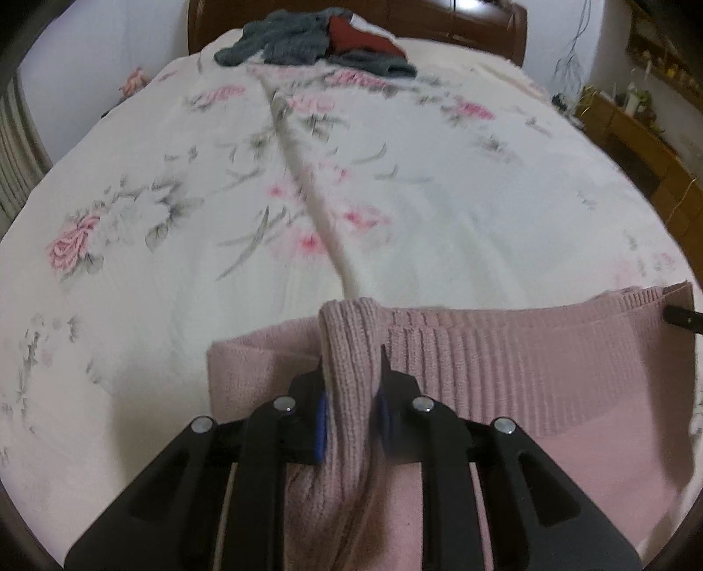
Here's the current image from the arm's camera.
Is a white floral sheet in the frame? (yes/no) yes
Tell me whether the surface at <150, 142> is closer to the camera than the surface at <132, 370>. (yes/no) no
Give the pixel coordinates of the pink knitted sweater. <527, 365>
